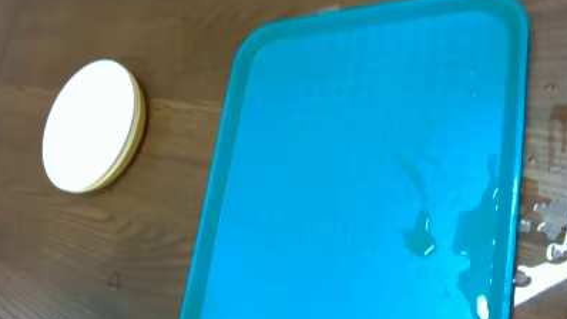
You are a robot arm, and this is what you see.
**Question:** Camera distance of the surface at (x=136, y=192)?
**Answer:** Approximately 22.8 in

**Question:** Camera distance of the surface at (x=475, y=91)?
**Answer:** Approximately 15.6 in

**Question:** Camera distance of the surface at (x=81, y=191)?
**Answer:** Approximately 23.9 in

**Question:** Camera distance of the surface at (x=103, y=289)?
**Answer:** Approximately 21.9 in

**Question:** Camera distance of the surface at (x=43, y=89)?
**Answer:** Approximately 30.6 in

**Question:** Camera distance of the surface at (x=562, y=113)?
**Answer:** Approximately 14.2 in

